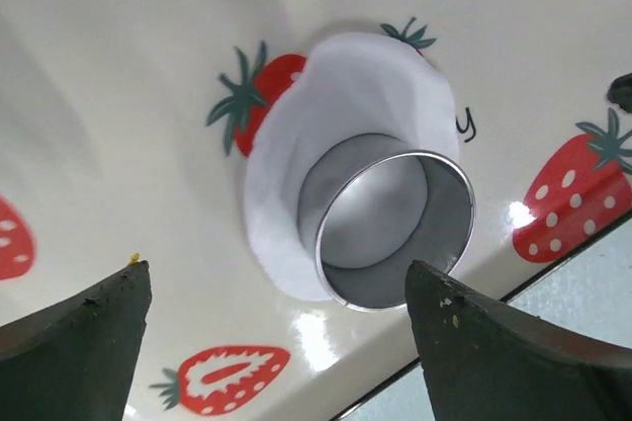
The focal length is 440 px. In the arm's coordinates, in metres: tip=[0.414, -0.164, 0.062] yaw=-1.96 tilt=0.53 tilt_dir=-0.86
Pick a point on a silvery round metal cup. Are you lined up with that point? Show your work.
Silvery round metal cup: pixel (386, 196)
Going straight down, the gripper lands at: (251, 222)
Offset right in the picture ≈ 0.062 m
Offset up in the picture ≈ 0.006 m
Picture right, in the arm's axes = (cos(yaw), sin(yaw)) = (cos(-1.96), sin(-1.96)) = (-0.379, -0.925)
Picture up, in the arm's axes = (-sin(yaw), cos(yaw)) = (0.925, -0.379)
Move = offset right × picture right + offset up × picture up = 0.062 × (-0.379, -0.925) + 0.006 × (0.925, -0.379) = (-0.018, -0.060) m
Goal = tip + move = (0.414, -0.164) + (-0.018, -0.060) = (0.396, -0.224) m
Length of the move = √((-0.018)² + (-0.060)²) = 0.063 m
Lined up (within 0.02 m)? 0.063 ≥ 0.02, so no
